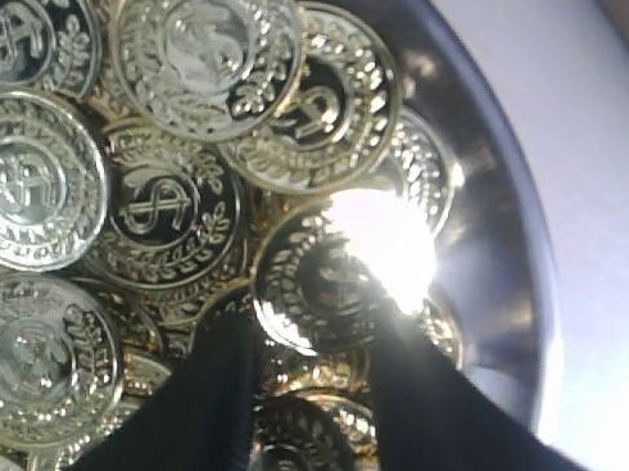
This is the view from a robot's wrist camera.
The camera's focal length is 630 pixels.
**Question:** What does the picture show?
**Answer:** A pile of shiny gold-colored coins with dollar signs sits in a round silver metal container, with dark gripper fingers in front of them.

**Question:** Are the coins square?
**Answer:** No, the coins are round.

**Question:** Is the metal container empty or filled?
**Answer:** Filled with coins

**Question:** Estimate the camera's range to the plate located at (502, 232). In millimetres, please. Leave out the unit.
**Answer:** 113

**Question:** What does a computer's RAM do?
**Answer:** Temporarily stores data in use

